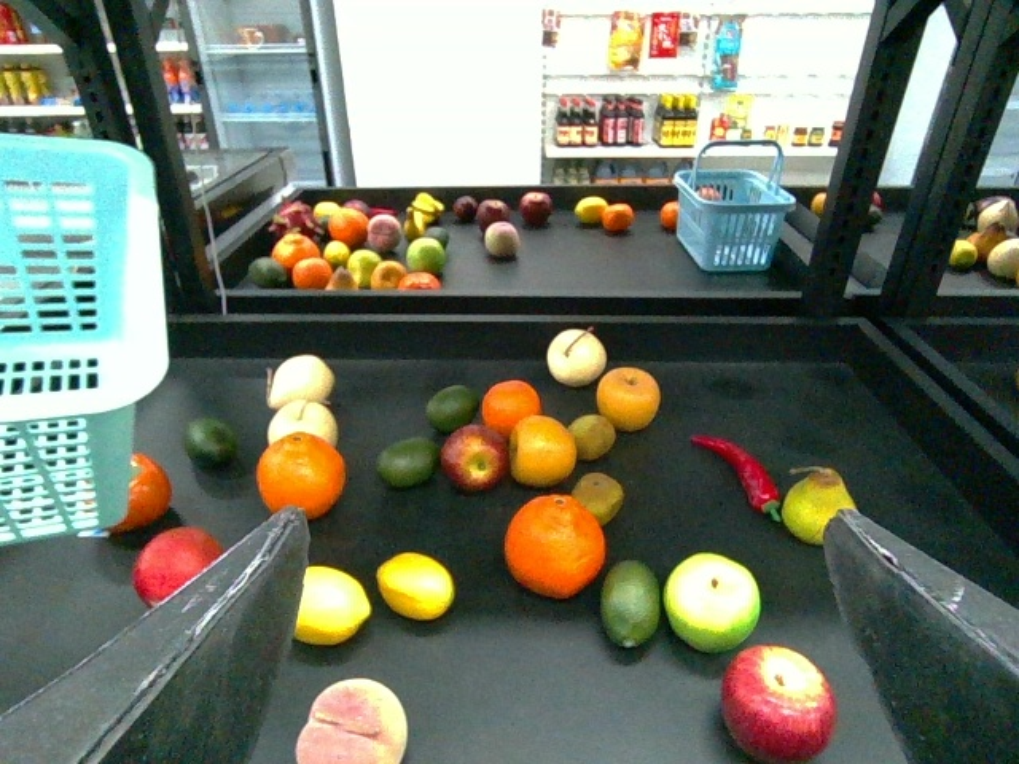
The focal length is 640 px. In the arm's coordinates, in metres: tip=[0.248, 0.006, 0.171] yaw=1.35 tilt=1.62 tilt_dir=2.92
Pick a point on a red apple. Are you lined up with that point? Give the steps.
Red apple: pixel (779, 701)
Going straight down, the gripper lands: below the picture
Error right in the picture ≈ 0.175 m
Error up in the picture ≈ 0.221 m
Picture right, in the arm's axes = (cos(yaw), sin(yaw)) = (cos(1.35), sin(1.35)) = (0.219, 0.976)
Picture up, in the arm's axes = (-sin(yaw), cos(yaw)) = (-0.976, 0.219)
Move = error right × picture right + error up × picture up = 0.175 × (0.219, 0.976) + 0.221 × (-0.976, 0.219) = (-0.177, 0.219) m
New position = tip + move = (0.248, 0.006) + (-0.177, 0.219) = (0.071, 0.225) m
Length of the move = √((-0.177)² + 0.219²) = 0.282 m
Lined up (within 0.02 m)? 0.282 ≥ 0.02, so no
